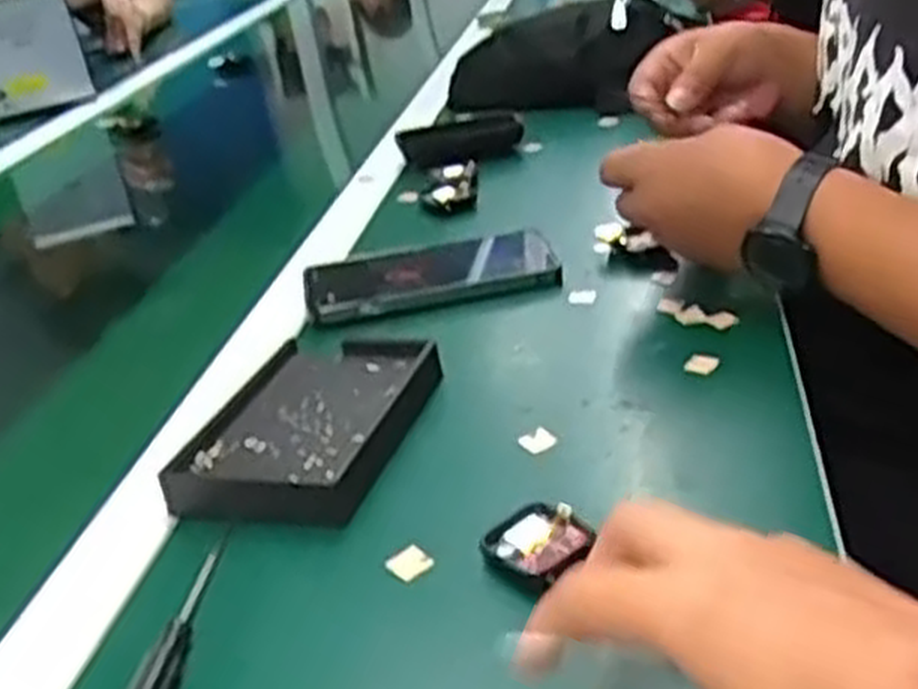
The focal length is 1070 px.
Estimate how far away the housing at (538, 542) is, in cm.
45.0
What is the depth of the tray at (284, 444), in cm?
54.9
